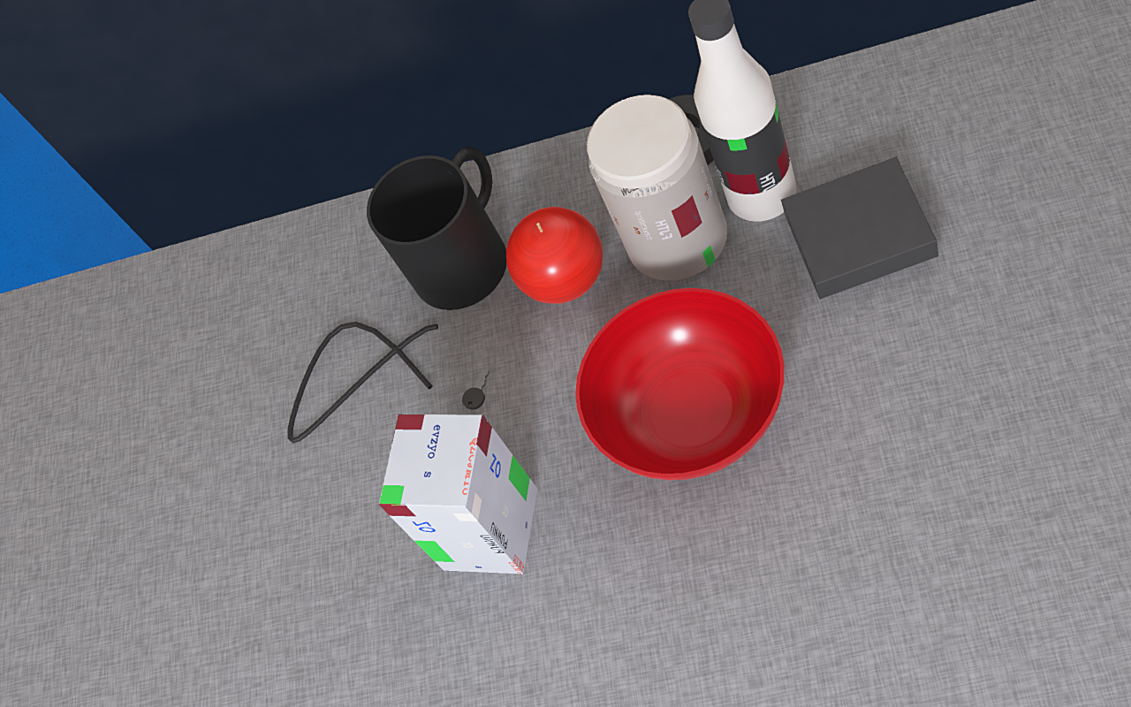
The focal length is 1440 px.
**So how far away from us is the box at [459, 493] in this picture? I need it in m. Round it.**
1.01 m

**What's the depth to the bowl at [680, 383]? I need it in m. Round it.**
1.16 m

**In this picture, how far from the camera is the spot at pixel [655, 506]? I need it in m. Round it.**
1.12 m

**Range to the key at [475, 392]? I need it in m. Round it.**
1.21 m

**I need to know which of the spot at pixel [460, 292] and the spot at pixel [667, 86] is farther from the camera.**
the spot at pixel [667, 86]

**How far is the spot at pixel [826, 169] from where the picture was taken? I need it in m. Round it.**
1.22 m

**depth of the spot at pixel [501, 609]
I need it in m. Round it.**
1.11 m

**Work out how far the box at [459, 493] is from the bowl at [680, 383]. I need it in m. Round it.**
0.23 m

